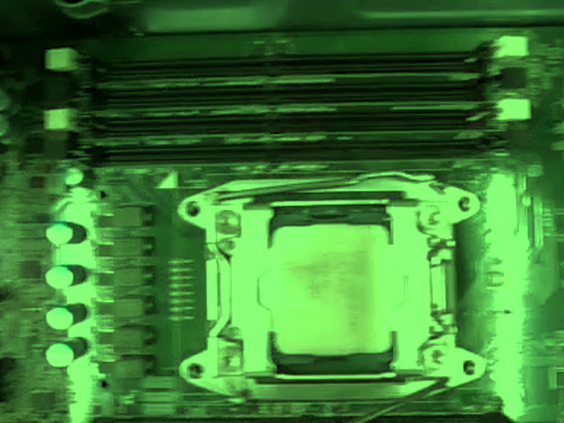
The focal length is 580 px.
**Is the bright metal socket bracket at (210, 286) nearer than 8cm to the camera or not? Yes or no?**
No.

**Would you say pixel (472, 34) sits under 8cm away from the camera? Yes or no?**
No.

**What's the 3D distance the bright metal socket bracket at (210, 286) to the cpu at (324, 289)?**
Approximately 3.9cm.

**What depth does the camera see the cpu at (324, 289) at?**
Approximately 19.2cm.

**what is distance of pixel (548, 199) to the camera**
Approximately 20.2cm.

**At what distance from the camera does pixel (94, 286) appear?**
Approximately 20.1cm.

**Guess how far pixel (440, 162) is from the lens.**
Approximately 20.2cm.

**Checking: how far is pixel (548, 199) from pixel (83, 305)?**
Approximately 16.6cm.

